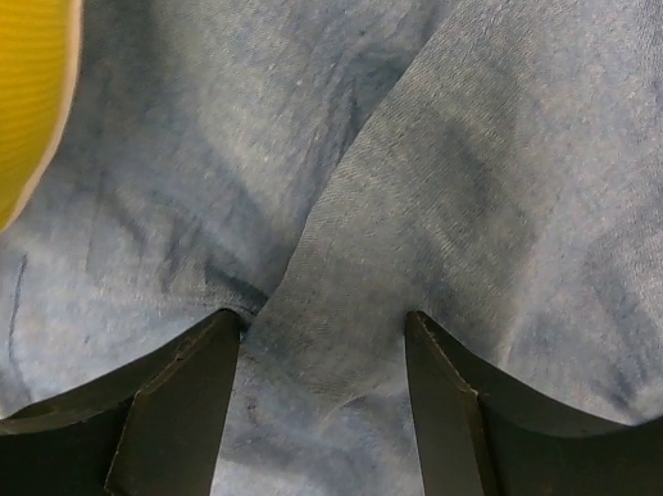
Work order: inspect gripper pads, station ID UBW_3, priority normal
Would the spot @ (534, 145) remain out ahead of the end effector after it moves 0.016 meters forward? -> Yes
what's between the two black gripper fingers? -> a fold of cloth
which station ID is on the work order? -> The station ID on the work order is UBW_3.
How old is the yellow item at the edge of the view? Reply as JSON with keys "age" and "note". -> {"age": null, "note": "can't tell age from a photo"}
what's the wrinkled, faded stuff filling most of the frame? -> grey-blue fabric
